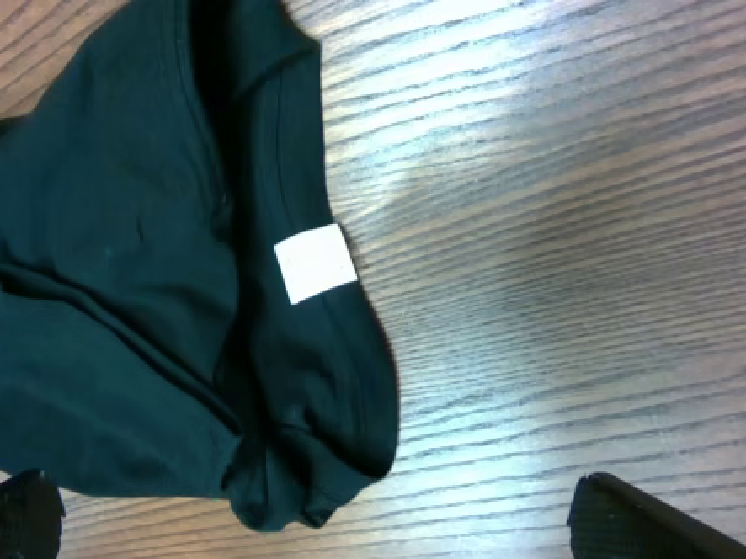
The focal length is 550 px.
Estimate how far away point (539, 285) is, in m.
0.213
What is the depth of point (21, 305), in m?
0.259
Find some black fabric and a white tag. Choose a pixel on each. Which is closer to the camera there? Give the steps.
Black fabric: at (41, 320), depth ≈ 25.9 cm
White tag: at (310, 253), depth ≈ 22.9 cm
Comparison: 22.9 < 25.9
Closer: white tag
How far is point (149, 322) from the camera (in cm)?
23.9
